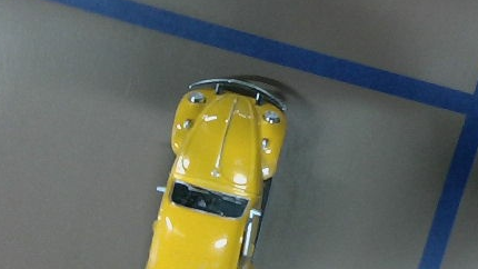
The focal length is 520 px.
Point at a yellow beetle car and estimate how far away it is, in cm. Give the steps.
Position in the image: (230, 121)
Edges: (162, 194), (261, 216)
Apparent size = √((261 - 162)² + (216 - 194)²) = 101 px
Actual size ≈ 4.2 cm
Distance = focal length × actual size / apparent size = 520 × 4.2 / 101 = 21.6 cm
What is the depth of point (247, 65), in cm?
23.5
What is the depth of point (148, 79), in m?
0.238
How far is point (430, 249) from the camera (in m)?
0.249
